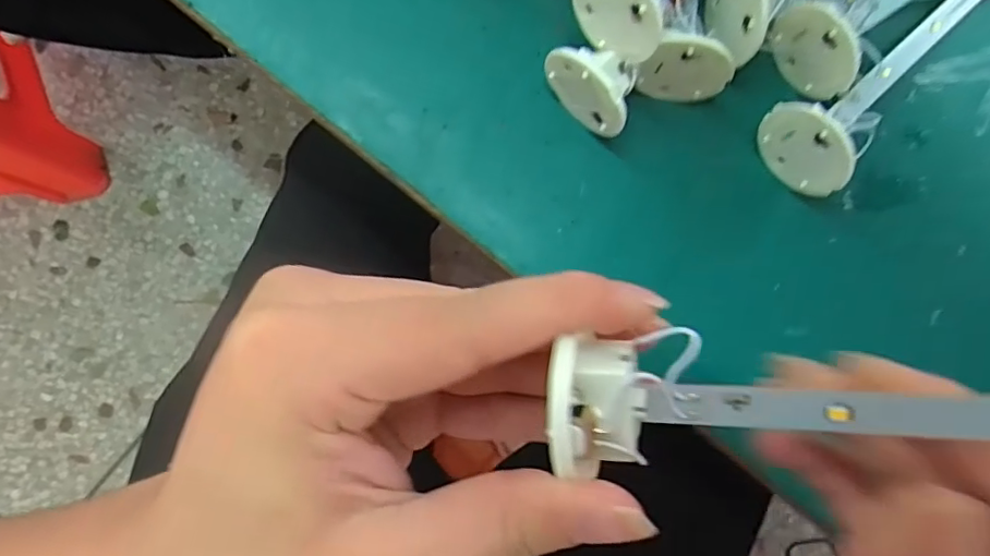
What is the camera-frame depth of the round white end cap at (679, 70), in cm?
23.9
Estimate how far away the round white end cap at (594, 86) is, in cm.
23.7
